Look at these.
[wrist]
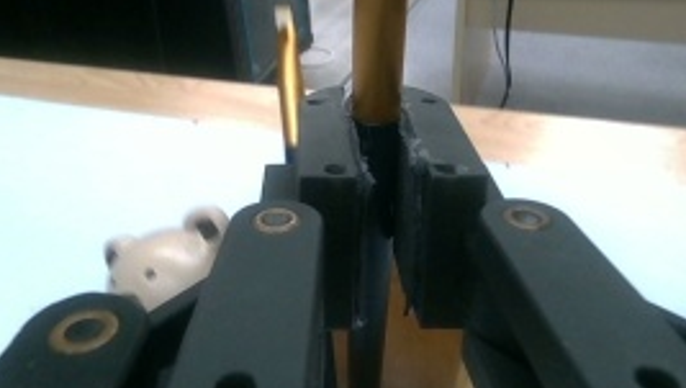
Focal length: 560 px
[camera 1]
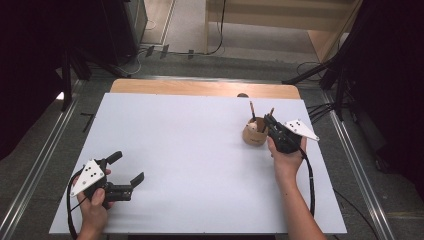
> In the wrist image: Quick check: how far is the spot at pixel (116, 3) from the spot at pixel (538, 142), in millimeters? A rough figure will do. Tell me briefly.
Around 1273 mm.
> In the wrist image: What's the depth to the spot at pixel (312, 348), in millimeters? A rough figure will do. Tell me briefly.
I'd say 56 mm.
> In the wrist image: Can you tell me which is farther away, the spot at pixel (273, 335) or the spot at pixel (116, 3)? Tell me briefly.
The spot at pixel (116, 3) is further away.
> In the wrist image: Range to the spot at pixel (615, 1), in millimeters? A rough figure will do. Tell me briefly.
The spot at pixel (615, 1) sits about 1286 mm away.
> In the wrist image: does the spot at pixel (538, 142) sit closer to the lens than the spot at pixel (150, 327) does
no
